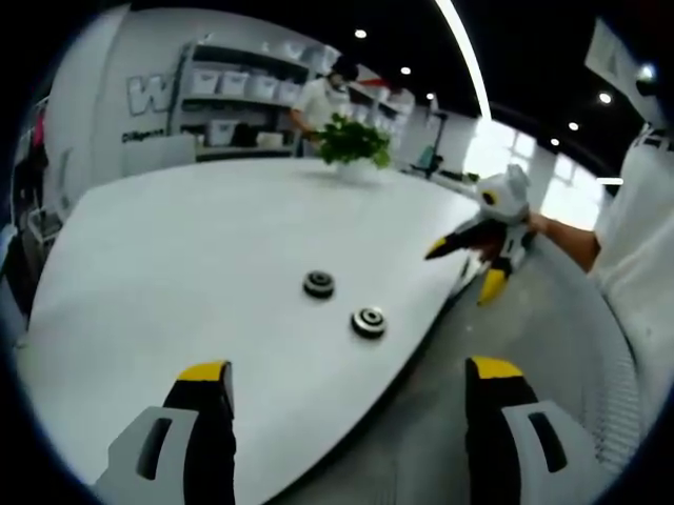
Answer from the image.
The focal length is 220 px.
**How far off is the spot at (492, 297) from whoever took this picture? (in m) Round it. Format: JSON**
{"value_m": 0.23}

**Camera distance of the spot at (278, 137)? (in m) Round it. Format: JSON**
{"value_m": 2.37}

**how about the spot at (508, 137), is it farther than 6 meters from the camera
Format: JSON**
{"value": false}

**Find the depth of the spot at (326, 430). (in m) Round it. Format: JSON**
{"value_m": 0.15}

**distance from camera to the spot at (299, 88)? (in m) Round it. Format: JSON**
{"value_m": 1.91}

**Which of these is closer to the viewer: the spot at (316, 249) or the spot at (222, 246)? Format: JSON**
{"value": "spot at (222, 246)"}

